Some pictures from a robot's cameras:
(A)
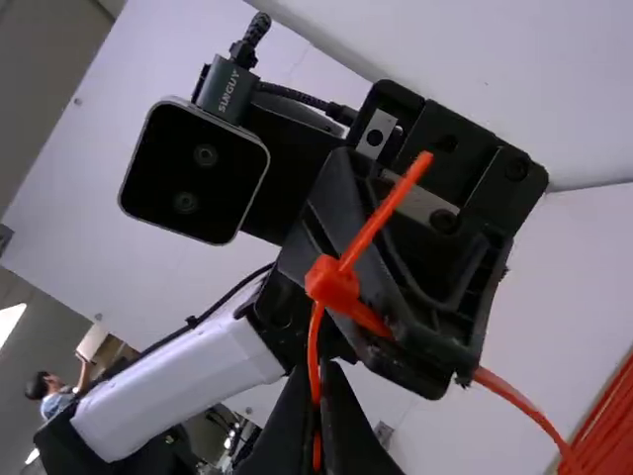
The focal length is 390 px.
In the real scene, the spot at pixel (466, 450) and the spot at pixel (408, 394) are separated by 25 cm, point to point.
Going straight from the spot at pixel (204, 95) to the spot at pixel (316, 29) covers 81 cm.
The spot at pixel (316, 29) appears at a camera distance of 83 cm.
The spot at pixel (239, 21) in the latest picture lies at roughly 82 cm from the camera.
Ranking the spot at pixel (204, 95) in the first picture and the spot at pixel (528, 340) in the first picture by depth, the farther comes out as the spot at pixel (528, 340) in the first picture.
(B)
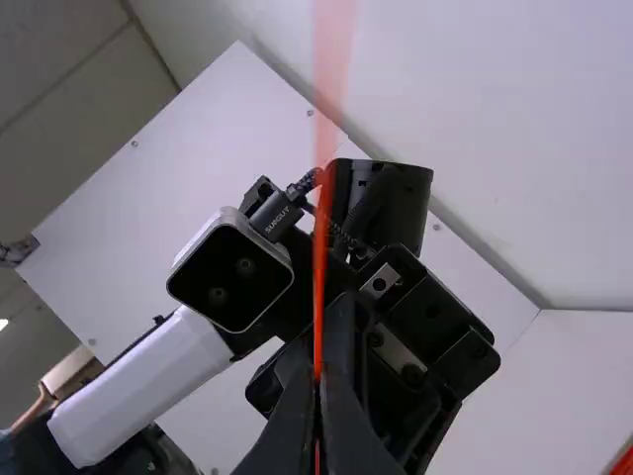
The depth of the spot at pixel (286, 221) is 17 cm.
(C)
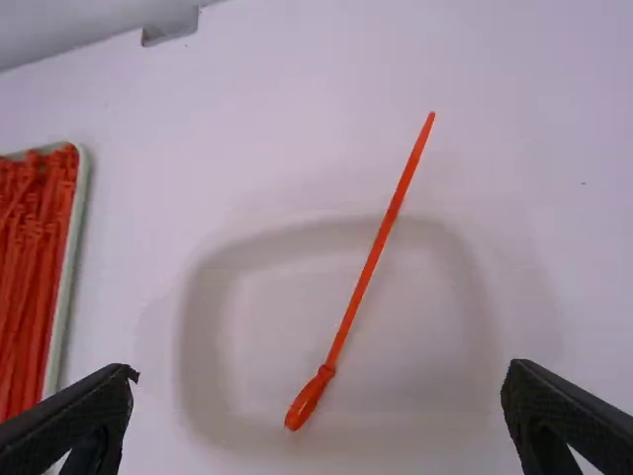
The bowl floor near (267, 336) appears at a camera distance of 26 cm.
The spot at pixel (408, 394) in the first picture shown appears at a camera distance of 86 cm.
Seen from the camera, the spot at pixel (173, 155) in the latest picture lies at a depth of 34 cm.
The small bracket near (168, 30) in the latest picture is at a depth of 40 cm.
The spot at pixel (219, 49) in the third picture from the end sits 83 cm from the camera.
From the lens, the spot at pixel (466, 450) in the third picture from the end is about 61 cm away.
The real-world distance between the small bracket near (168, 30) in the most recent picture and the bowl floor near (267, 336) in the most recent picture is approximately 34 cm.
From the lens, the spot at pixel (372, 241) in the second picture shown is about 24 cm away.
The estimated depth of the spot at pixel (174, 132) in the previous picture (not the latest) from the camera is 94 cm.
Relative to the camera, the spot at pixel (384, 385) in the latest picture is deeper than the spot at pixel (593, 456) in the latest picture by 17 cm.
